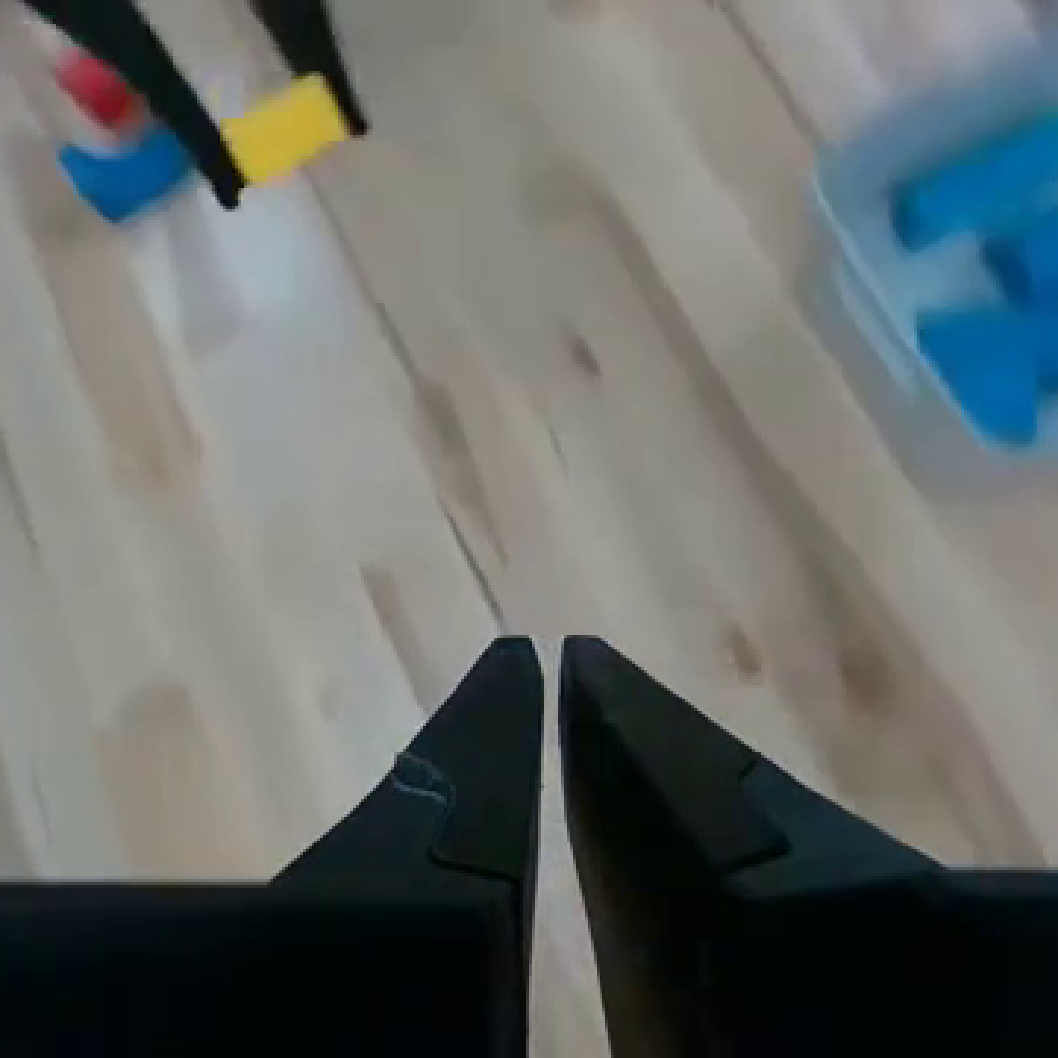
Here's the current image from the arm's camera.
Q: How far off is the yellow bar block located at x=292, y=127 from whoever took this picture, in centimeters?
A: 24 centimeters.
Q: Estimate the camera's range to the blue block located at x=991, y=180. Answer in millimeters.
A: 382 millimeters.
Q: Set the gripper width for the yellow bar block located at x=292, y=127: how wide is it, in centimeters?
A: 2 centimeters.
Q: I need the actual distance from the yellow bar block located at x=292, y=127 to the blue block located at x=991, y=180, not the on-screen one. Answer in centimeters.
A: 29 centimeters.
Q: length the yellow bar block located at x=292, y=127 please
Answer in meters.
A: 0.03 meters.
